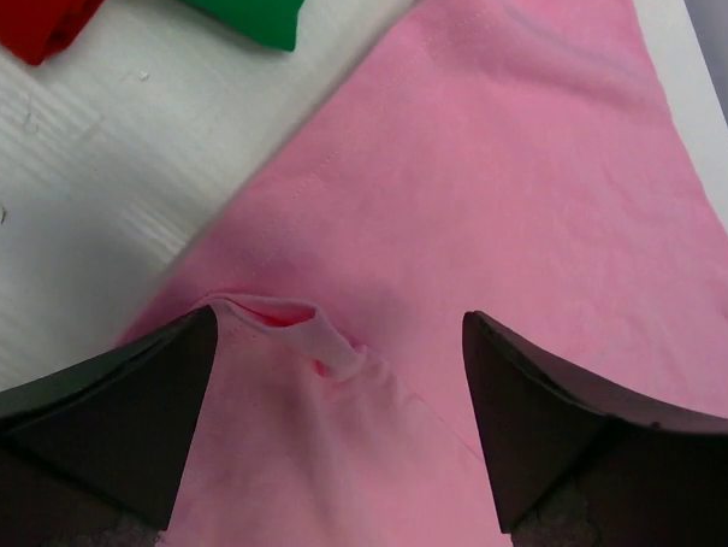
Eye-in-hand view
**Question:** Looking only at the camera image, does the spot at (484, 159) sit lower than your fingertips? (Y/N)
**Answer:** N

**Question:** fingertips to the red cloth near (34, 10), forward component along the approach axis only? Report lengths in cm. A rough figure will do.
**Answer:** 3 centimetres

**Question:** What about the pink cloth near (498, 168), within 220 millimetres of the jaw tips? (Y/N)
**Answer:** Y

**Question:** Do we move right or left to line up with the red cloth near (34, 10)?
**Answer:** Left

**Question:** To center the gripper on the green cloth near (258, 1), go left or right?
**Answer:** Left

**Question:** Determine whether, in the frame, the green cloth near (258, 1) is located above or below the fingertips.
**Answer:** Above

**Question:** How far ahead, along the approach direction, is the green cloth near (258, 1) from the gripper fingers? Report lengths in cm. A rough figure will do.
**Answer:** 6 centimetres

